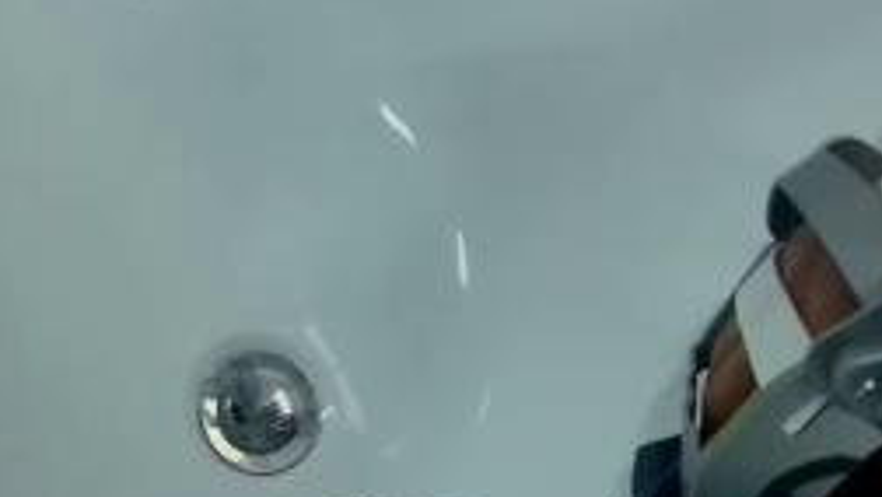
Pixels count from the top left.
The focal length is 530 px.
### open gripper how much for the drain (cm)? Answer in JSON.
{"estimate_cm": 7.4}

### Where along the depth axis is the drain, counting from the camera (cm)? Answer in JSON.
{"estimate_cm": 29.1}

